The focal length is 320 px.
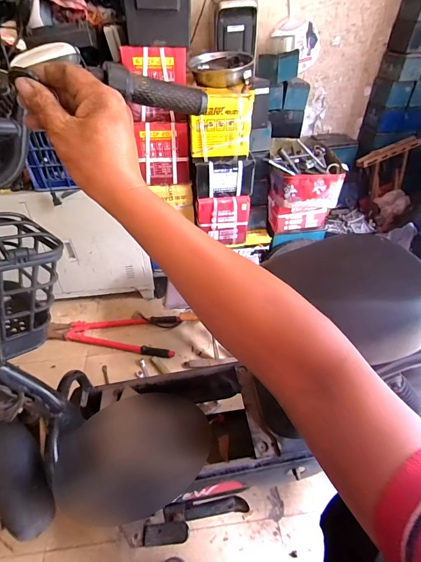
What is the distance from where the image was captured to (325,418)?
0.851 feet

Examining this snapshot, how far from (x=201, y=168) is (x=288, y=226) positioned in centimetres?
43.3

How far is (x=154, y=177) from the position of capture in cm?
112.8

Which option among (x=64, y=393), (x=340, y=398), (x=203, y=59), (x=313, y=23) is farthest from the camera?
(x=313, y=23)

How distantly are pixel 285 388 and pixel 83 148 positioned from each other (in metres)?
0.281

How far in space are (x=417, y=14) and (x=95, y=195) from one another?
5.089 ft

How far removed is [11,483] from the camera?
2.131 ft

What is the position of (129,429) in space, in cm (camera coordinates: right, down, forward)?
(-19.8, 36.3, 77.5)

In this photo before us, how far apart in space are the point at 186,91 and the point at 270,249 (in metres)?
0.996

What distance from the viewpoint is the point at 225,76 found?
1.022 metres

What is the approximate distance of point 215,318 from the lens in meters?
0.307

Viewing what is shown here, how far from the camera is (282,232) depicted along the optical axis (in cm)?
130.3

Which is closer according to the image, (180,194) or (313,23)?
(180,194)

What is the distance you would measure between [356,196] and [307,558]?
1.529m

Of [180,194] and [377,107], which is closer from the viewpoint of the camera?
[180,194]

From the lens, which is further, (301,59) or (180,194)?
(301,59)

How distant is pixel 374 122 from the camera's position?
1517 mm

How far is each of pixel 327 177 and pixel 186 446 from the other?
0.974 metres

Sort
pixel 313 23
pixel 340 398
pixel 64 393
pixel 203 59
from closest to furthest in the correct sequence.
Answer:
pixel 340 398 → pixel 64 393 → pixel 203 59 → pixel 313 23

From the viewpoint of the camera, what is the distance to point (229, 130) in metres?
1.012

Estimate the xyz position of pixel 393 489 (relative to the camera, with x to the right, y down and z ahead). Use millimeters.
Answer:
(121, 137, 209)

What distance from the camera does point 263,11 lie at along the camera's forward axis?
1251mm

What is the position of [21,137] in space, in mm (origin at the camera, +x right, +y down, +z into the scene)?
(-236, -180, 397)
